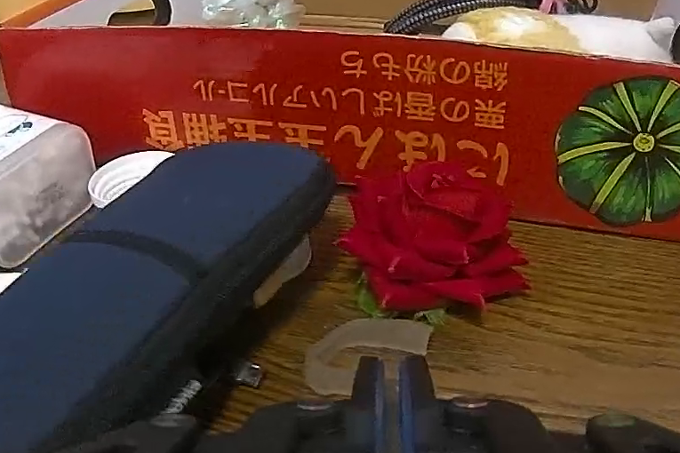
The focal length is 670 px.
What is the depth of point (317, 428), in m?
0.093
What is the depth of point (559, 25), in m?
0.271
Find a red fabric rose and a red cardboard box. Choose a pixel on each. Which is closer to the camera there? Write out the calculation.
Red fabric rose: at (428, 236), depth ≈ 19.4 cm
Red cardboard box: at (600, 144), depth ≈ 21.9 cm
Comparison: 19.4 < 21.9
Closer: red fabric rose
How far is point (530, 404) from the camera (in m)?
0.174
